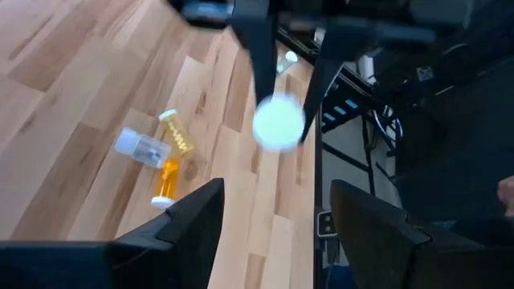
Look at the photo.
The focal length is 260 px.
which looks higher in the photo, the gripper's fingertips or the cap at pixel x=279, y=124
The cap at pixel x=279, y=124.
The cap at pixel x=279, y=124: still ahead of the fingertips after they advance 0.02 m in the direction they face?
Yes.
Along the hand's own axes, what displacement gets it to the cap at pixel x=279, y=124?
0.001 m right, 0.020 m up, 0.032 m forward.
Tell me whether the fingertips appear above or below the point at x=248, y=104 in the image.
Below.
